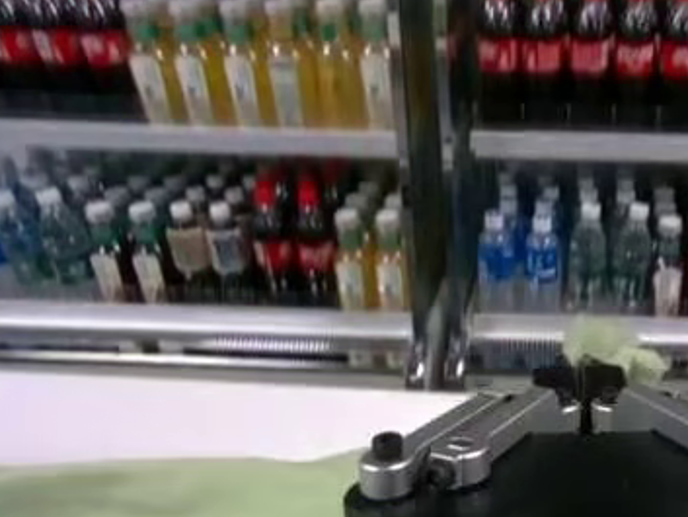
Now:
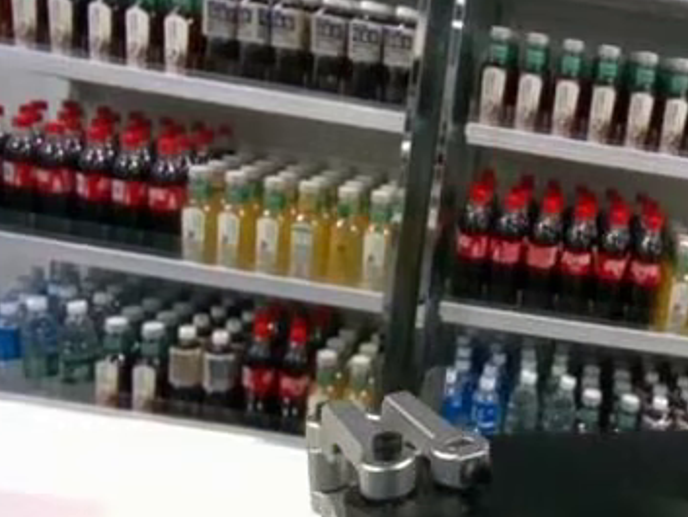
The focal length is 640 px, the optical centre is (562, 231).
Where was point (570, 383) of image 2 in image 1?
[641, 211]
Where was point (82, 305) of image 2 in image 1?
[53, 194]
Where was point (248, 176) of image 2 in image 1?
[200, 5]
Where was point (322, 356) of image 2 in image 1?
[341, 217]
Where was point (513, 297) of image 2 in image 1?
[560, 114]
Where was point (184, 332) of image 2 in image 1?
[176, 211]
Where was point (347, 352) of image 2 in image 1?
[371, 208]
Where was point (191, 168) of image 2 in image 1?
[125, 3]
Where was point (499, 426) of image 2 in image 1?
[562, 272]
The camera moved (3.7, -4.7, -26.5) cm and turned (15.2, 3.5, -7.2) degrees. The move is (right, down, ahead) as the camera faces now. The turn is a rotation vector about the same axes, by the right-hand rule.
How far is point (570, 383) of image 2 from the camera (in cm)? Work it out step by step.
Match in image 1: (641, 211)
Lens distortion: small
Corrected for the turn = (641, 211) rotated by (-15.2, -3.5, 7.2) degrees = (594, 391)
Disparity in x = 594 − 570 = 24 px
Pixels from centre = 594 − 562 = 32 px
Depth = (focal length × move right − pixels from centre × move ahead) / disparity = (640 × 3.7 − 32 × (-26.5)) / 24 = (2368 − (-848)) / 24 = 3216 / 24 = 134.0 cm
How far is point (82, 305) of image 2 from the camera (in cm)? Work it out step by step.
Match in image 1: (53, 194)
Lens distortion: small
Corrected for the turn = (53, 194) rotated by (-15.2, -3.5, 7.2) degrees = (-20, 297)
Disparity in x = -20 − 82 = -102 px
Pixels from centre = -20 − 562 = -582 px
Depth = (focal length × move right − pixels from centre × move ahead) / disparity = (640 × 3.7 − (-582) × (-26.5)) / (-102) = (2368 − 15423) / (-102) = -13055 / (-102) = 128.0 cm
